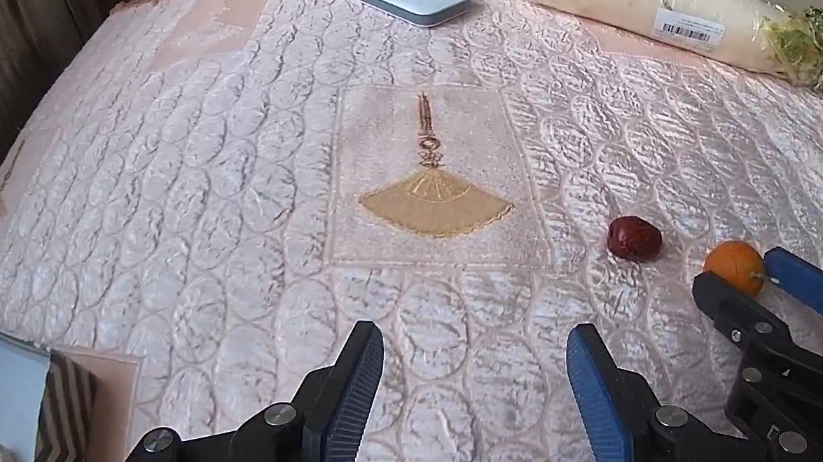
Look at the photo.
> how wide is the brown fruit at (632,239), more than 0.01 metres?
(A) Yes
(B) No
A
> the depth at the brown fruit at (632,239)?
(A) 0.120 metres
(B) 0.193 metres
B
